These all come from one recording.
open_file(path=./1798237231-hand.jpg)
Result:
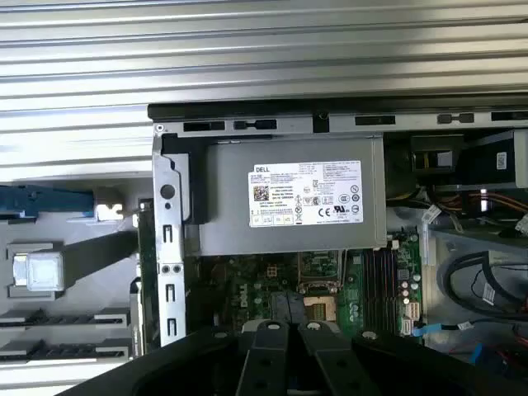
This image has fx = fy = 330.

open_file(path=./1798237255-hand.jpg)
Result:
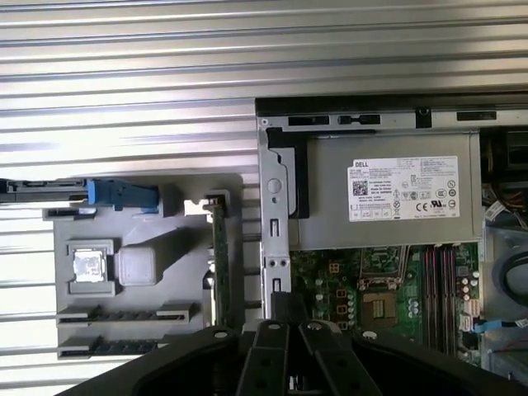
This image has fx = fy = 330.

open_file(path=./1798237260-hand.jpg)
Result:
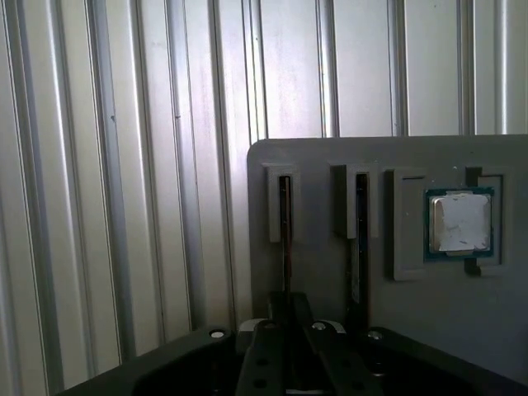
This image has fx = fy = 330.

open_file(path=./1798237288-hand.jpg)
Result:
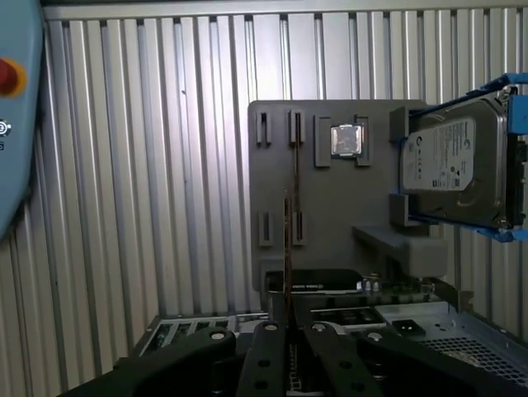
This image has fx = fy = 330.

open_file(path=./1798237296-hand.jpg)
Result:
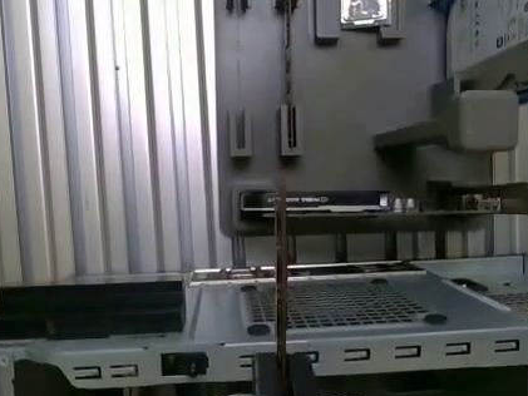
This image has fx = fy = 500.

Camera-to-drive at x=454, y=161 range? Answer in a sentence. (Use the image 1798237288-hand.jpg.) It's roughly 275 millimetres from the lens.
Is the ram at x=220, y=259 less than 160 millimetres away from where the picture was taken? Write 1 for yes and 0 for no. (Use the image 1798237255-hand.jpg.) 0
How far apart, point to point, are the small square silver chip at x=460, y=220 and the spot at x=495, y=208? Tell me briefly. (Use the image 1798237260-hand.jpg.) Around 21 millimetres.
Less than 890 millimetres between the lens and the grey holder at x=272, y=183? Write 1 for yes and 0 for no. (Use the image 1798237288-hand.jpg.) 1
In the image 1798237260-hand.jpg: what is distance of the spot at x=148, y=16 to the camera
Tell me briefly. About 167 millimetres from the camera.
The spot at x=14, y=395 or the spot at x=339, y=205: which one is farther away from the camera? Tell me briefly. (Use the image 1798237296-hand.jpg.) Farther: the spot at x=339, y=205
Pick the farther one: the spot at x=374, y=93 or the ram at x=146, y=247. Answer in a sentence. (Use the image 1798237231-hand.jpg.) The spot at x=374, y=93 is the more distant one.
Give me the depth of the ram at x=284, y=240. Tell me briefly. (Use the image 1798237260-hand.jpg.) 165 millimetres from the camera.
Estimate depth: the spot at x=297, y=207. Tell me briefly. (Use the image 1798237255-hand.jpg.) Roughly 211 millimetres.
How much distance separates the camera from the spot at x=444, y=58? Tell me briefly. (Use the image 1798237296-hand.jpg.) About 374 millimetres from the camera.
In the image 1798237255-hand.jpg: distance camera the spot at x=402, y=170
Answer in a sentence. It's about 224 millimetres away.
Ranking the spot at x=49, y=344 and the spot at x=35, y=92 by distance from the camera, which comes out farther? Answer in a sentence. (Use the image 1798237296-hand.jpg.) The spot at x=35, y=92 is further away.
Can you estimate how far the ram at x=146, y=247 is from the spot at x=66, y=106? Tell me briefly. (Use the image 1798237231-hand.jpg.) 207 millimetres
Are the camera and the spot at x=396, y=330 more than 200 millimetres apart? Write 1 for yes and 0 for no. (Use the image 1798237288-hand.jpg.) 1
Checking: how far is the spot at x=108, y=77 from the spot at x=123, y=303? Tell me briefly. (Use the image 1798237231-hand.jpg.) 261 millimetres
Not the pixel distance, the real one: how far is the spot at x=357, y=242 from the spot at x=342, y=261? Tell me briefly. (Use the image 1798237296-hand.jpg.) Somewhere around 18 millimetres.
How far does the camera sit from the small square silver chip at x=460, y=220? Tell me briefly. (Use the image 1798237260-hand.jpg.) 164 millimetres.
